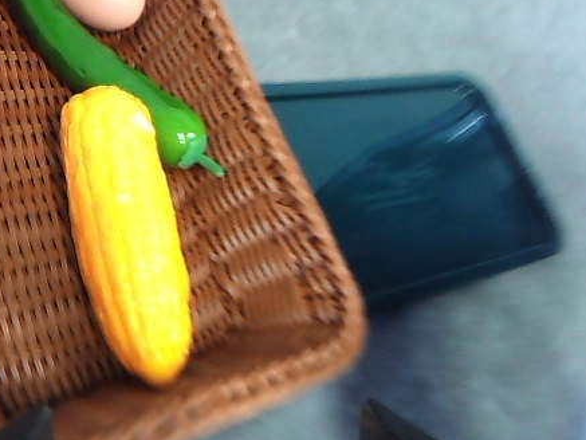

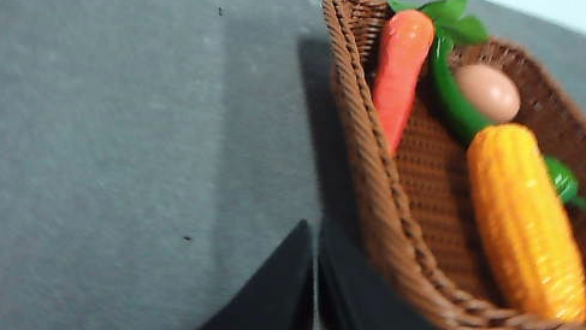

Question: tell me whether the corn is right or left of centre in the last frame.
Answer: right

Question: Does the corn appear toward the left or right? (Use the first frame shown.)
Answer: left

